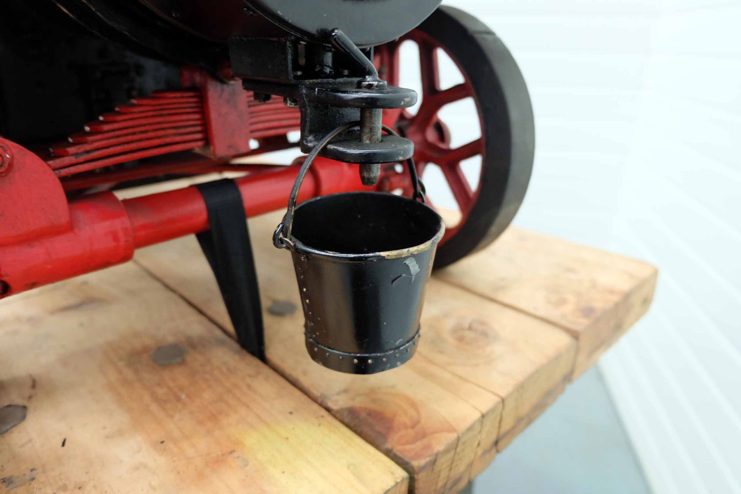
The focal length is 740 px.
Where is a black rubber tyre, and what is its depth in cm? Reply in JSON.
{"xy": [495, 122], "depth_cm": 58.5}
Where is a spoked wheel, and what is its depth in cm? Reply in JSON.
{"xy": [493, 120], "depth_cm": 58.5}
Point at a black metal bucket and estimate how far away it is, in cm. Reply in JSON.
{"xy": [360, 273], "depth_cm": 42.0}
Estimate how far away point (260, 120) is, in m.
0.580
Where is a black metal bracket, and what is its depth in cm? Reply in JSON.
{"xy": [328, 94], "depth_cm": 40.9}
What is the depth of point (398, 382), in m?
0.518
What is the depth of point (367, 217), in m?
0.510
